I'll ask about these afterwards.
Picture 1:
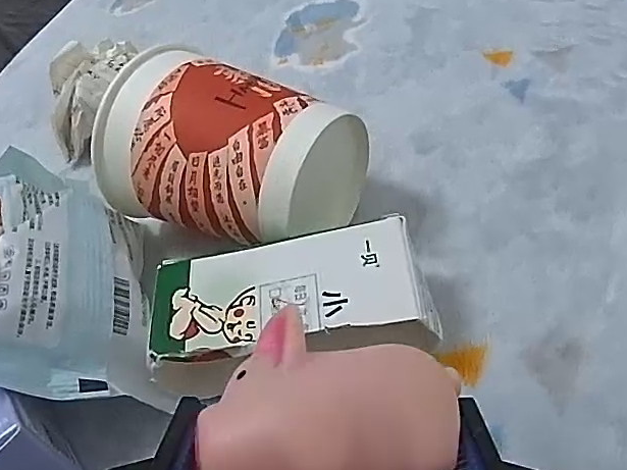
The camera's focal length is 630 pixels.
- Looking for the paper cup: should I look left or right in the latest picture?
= left
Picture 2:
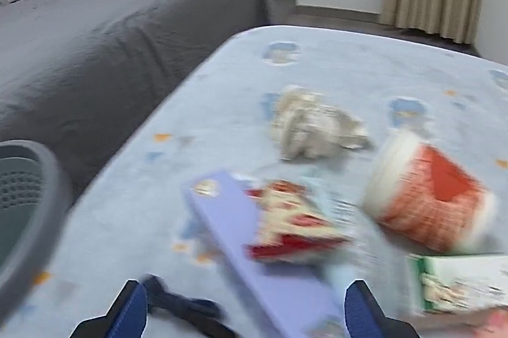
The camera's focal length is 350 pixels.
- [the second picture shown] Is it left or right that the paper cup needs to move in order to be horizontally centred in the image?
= left
